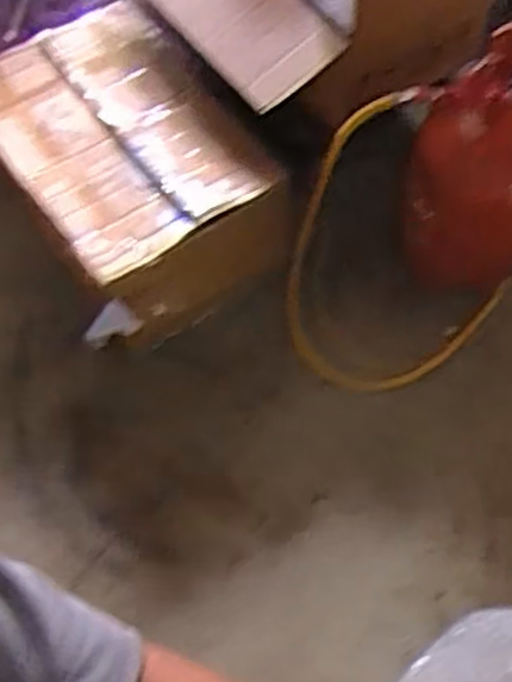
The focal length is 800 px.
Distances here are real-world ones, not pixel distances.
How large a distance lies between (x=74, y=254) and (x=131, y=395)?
1.103 ft

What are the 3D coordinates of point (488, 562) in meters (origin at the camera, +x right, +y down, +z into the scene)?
(0.447, 0.425, 1.509)

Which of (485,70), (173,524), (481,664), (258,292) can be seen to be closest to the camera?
(481,664)

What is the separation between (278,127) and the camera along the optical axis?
65.42 inches

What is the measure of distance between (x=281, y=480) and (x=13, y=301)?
0.697 metres

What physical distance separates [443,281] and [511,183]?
0.309 metres

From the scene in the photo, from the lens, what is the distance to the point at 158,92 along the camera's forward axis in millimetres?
1599

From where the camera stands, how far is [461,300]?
1.670 meters

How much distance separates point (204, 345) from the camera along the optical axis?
1672 millimetres

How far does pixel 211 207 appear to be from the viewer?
1.447 m

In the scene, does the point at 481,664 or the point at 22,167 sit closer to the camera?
the point at 481,664

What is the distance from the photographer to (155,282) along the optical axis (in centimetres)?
174.3

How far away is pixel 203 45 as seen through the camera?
157.7cm

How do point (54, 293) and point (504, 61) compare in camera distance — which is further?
point (54, 293)

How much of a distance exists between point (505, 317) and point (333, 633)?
742 mm

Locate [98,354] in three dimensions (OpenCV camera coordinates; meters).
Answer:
(-0.323, 0.027, 1.673)

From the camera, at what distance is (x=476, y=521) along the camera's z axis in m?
1.540

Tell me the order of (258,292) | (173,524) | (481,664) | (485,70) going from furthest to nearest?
(258,292) → (173,524) → (485,70) → (481,664)

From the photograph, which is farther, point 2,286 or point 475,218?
point 2,286

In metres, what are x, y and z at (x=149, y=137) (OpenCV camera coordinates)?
(-0.203, -0.390, 1.564)

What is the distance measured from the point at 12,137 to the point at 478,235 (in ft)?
2.932

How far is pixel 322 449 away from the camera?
5.203 feet

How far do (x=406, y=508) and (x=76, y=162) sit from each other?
0.909 m
